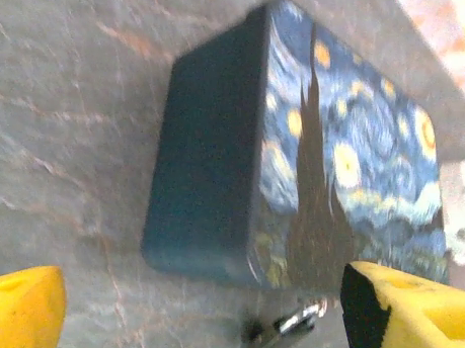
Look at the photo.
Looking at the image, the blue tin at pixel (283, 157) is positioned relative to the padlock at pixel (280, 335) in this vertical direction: up.
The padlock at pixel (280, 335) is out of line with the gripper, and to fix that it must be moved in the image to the left.
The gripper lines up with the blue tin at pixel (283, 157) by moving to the right.
